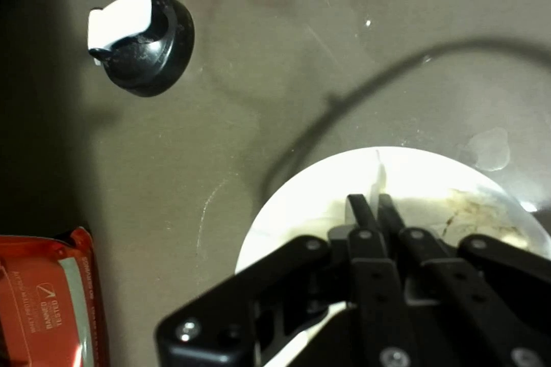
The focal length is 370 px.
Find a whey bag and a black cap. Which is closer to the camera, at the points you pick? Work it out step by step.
Whey bag: at (31, 306), depth ≈ 27.9 cm
Black cap: at (166, 61), depth ≈ 31.9 cm
Compare the depths: 27.9 < 31.9
Closer to the camera: whey bag
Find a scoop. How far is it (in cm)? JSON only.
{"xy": [375, 189], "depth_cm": 17.6}
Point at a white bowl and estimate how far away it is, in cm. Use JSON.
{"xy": [414, 166], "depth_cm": 17.3}
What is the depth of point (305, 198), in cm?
18.7
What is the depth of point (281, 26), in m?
0.297
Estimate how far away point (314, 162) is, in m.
0.273
